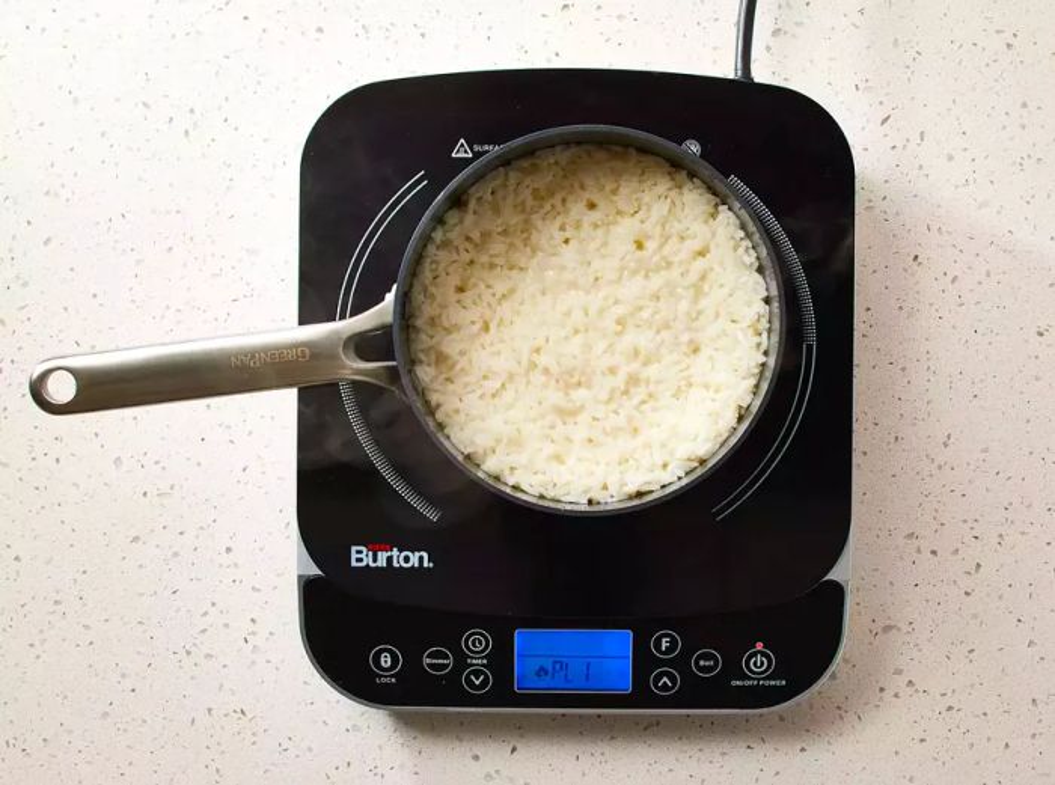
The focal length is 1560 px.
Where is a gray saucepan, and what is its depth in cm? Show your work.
Pixel: (344, 360)
Opposite edges: (30, 390), (778, 270)
Apparent size = √((778 − 30)² + (390 − 270)²) = 758 px
Physical size ≈ 38.9 cm
Distance from the camera = focal length × physical size ÷ apparent size = 1560 × 38.9 ÷ 758 = 80.1 cm
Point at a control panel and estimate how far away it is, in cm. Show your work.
Pixel: (571, 657)
Opposite edges: (309, 653), (834, 657)
Apparent size = √((834 − 309)² + (657 − 653)²) = 525 px
Physical size ≈ 29.5 cm
Distance from the camera = focal length × physical size ÷ apparent size = 1560 × 29.5 ÷ 525 = 87.7 cm
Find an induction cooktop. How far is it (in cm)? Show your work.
Pixel: (541, 571)
Opposite edges: (564, 70), (577, 707)
Apparent size = √((577 − 564)² + (707 − 70)²) = 637 px
Physical size ≈ 35.7 cm
Distance from the camera = focal length × physical size ÷ apparent size = 1560 × 35.7 ÷ 637 = 87.4 cm
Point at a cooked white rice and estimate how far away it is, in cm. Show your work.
Pixel: (587, 323)
Opposite edges: (430, 404), (746, 241)
Apparent size = √((746 − 430)² + (404 − 241)²) = 356 px
Physical size ≈ 19.3 cm
Distance from the camera = focal length × physical size ÷ apparent size = 1560 × 19.3 ÷ 356 = 84.6 cm
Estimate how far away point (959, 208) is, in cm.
90.8
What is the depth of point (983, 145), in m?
0.910
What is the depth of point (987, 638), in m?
0.900
